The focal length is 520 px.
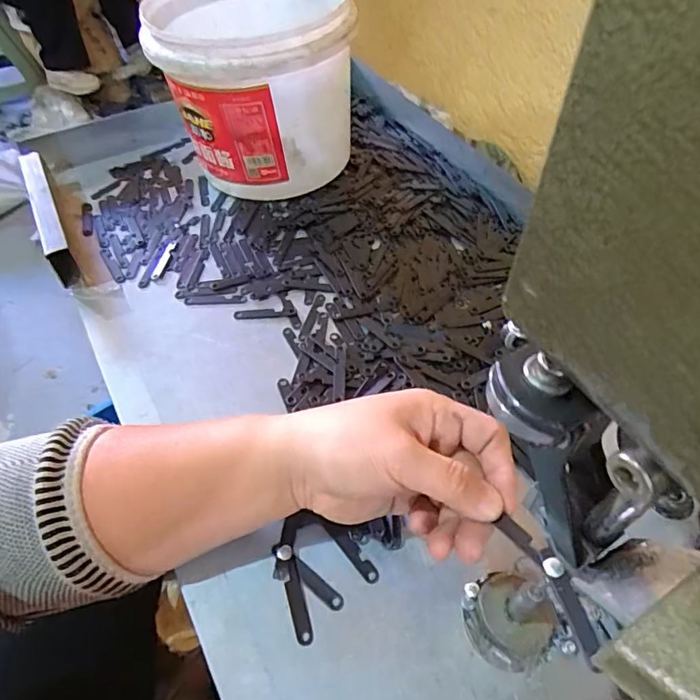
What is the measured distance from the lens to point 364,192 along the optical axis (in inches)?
20.60

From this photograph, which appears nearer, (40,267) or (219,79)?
(219,79)

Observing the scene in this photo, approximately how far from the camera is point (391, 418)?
26.1cm

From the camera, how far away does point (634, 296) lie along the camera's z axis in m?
0.082

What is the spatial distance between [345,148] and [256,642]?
475 mm

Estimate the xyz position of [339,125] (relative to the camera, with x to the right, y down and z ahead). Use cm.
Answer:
(-1.0, -23.3, 53.8)

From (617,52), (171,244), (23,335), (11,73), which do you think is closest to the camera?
(617,52)

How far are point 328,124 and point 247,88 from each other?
0.352ft

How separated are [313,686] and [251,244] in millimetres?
354

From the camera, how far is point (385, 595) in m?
0.299

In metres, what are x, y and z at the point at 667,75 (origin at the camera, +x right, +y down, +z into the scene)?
(0.040, -0.034, 0.064)

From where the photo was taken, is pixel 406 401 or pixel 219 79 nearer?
pixel 406 401

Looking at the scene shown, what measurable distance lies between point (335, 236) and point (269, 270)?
0.233 ft

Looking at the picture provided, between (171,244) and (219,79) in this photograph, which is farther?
(171,244)

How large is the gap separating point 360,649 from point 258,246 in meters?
0.339

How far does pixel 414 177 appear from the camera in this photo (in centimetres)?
54.0

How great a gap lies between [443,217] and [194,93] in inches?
9.82

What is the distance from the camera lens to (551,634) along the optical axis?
27.9 cm

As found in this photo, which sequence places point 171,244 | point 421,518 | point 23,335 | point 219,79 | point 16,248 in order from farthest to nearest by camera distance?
point 16,248 → point 23,335 → point 171,244 → point 219,79 → point 421,518

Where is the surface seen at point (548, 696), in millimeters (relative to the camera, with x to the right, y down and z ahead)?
(102, 177, 268)

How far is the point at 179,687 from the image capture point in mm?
523

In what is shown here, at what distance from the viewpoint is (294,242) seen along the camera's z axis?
485mm

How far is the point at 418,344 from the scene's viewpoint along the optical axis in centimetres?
40.3
